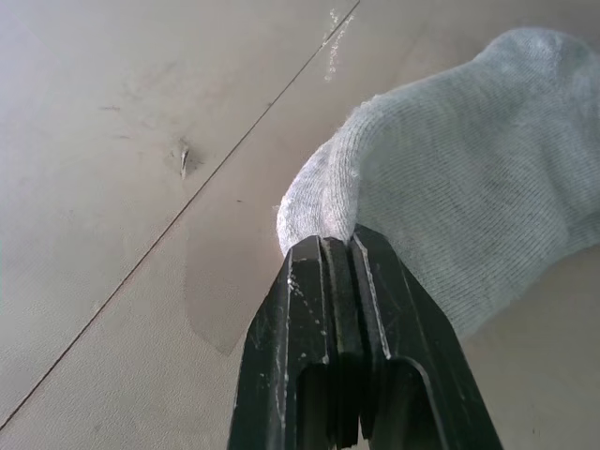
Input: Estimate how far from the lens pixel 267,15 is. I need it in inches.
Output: 7.4 inches
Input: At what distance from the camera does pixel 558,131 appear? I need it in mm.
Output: 143 millimeters
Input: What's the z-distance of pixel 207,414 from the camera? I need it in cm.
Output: 10.6 centimeters
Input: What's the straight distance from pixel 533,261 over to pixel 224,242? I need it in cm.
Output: 10.3 centimeters
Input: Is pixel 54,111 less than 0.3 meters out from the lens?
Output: yes
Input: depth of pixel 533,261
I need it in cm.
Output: 11.7 centimeters
